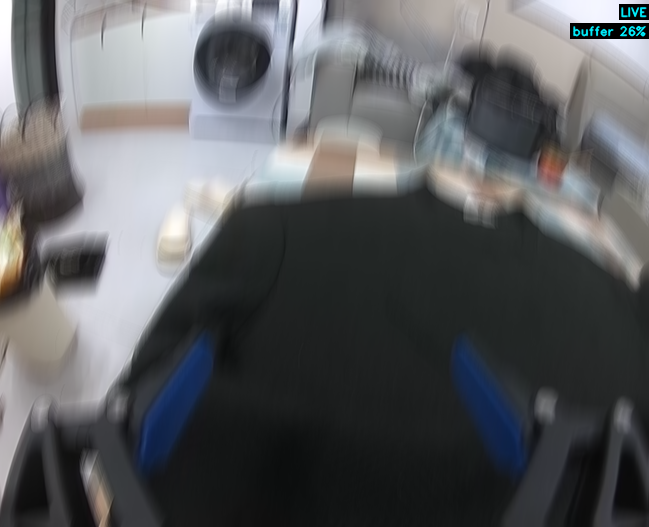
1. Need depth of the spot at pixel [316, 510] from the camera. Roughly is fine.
roughly 12 centimeters
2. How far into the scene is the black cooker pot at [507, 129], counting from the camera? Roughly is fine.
roughly 79 centimeters
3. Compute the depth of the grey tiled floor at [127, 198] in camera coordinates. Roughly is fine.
roughly 114 centimeters
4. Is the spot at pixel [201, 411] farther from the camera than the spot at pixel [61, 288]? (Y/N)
N
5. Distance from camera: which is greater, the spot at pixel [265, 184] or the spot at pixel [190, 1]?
the spot at pixel [190, 1]
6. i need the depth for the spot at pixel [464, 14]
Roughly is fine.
roughly 155 centimeters
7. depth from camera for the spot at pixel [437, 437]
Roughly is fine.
roughly 16 centimeters
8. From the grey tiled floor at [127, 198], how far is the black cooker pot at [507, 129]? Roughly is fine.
roughly 148 centimeters
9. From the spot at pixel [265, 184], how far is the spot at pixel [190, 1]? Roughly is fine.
roughly 181 centimeters
